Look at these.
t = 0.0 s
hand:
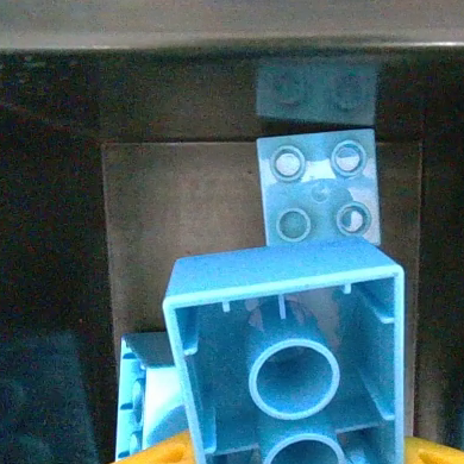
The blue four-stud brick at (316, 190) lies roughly 6.7 centimeters from the fingertips.
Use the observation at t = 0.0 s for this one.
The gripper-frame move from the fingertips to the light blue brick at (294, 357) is 0.2 centimeters to the left, 2.3 centimeters up and 0.2 centimeters forward.
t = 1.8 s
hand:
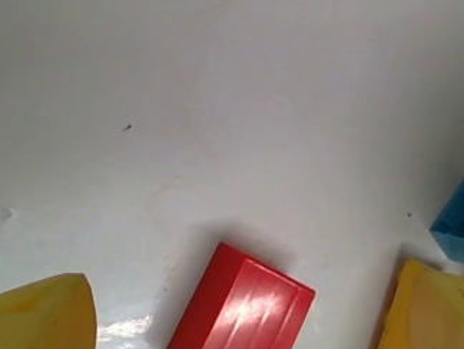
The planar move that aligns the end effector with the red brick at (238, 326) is 0.3 centimeters to the left and 6.0 centimeters down.
